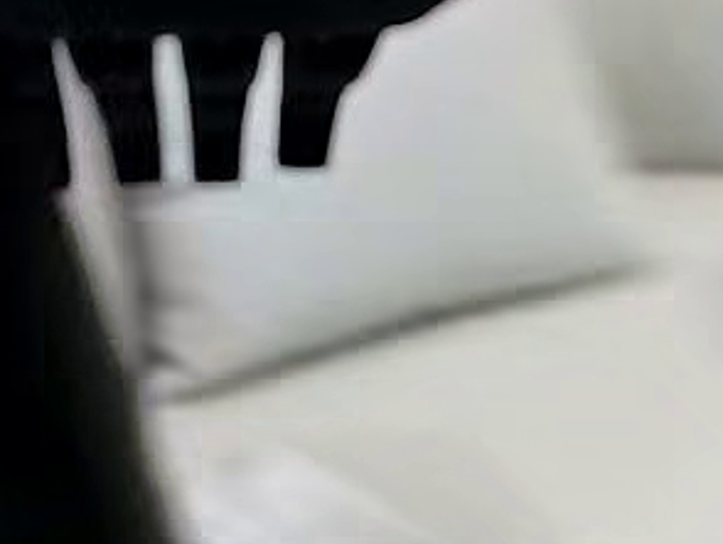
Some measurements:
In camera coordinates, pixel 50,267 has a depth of 8 centimetres.
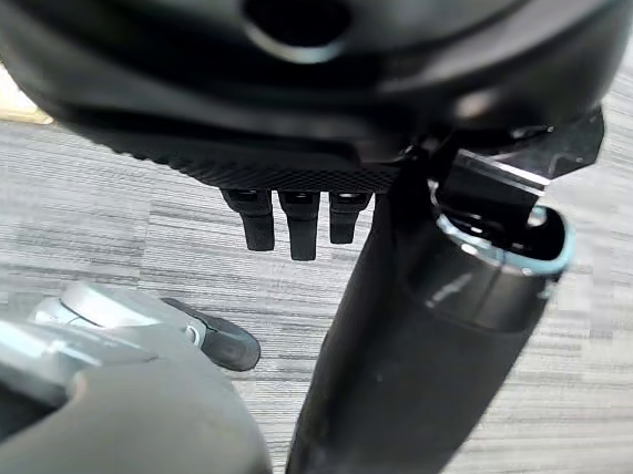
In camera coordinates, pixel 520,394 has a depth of 65 centimetres.
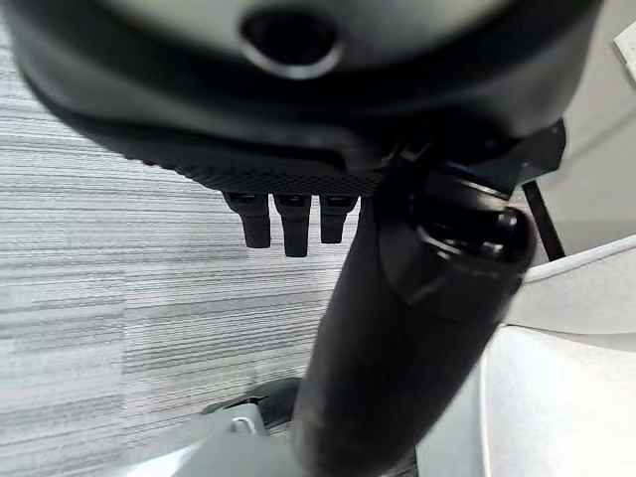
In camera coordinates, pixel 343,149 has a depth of 7 centimetres.
